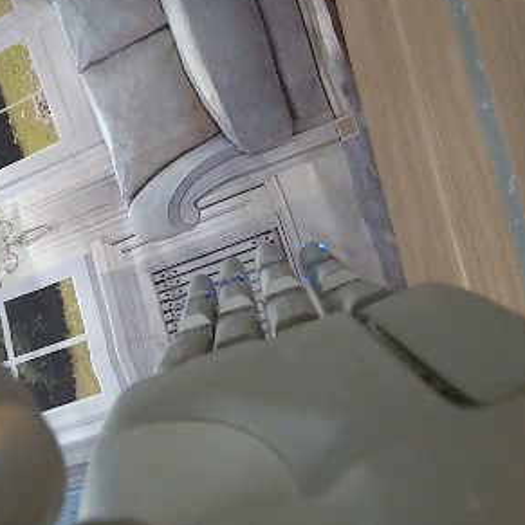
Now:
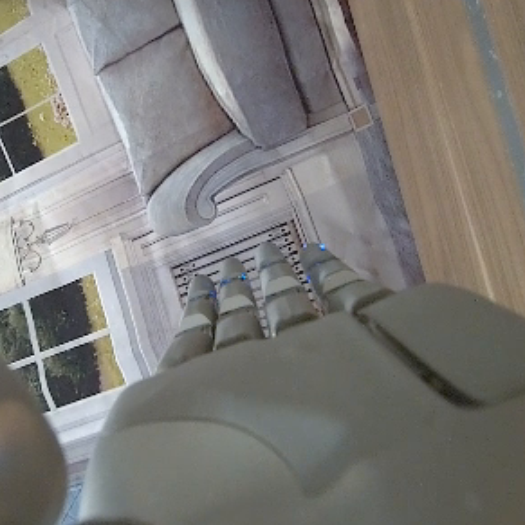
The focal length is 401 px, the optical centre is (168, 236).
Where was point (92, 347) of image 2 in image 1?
[69, 353]
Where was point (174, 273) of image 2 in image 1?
[154, 279]
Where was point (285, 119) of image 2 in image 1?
[271, 125]
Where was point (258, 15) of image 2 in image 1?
[246, 18]
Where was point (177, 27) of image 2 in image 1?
[164, 28]
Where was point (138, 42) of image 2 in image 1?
[123, 41]
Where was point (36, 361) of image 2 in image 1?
[11, 367]
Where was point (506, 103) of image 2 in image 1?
[491, 115]
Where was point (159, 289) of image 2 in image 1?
[139, 295]
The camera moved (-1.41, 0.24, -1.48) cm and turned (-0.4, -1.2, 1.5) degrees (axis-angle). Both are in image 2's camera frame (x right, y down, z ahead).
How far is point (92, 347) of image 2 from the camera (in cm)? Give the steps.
Match in image 1: (69, 353)
Lens distortion: small, but non-square pixels can throw off triangulation
Estimated depth ≈ 60.3 cm
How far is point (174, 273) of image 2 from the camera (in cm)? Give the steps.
Match in image 1: (154, 279)
Lens distortion: small
Corrected for the turn = (154, 279) rotated by (0.4, 1.2, -1.5) degrees = (164, 276)
Shift in x = 164 - 174 = -10 px
Pixels from centre = 164 - 168 = -4 px
Depth = (focal length × move right - pixels from centre × move ahead) / shift = (401 × (-1.41) - (-4) × (-1.48)) / (-10) = (-565.41 - 5.92) / (-10) = -571.33 / (-10) = 57.1 cm
